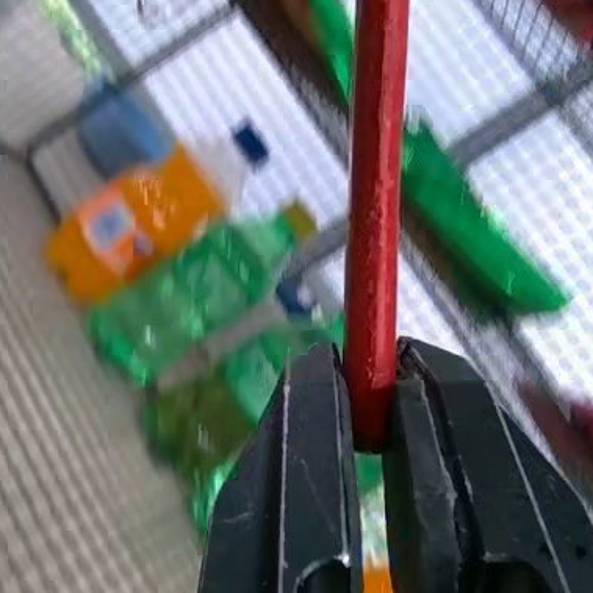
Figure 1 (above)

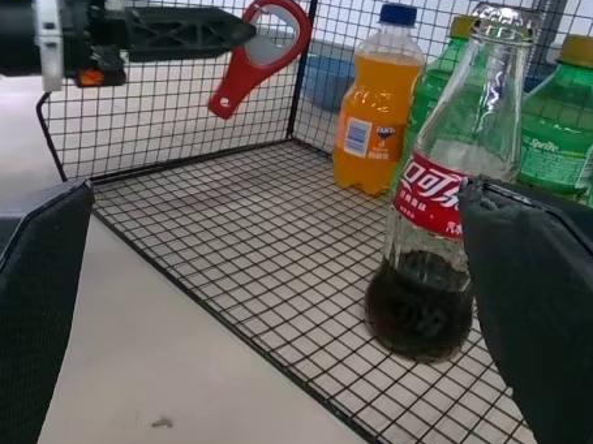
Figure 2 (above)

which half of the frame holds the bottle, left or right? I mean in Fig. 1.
left

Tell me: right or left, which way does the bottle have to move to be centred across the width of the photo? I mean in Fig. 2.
left

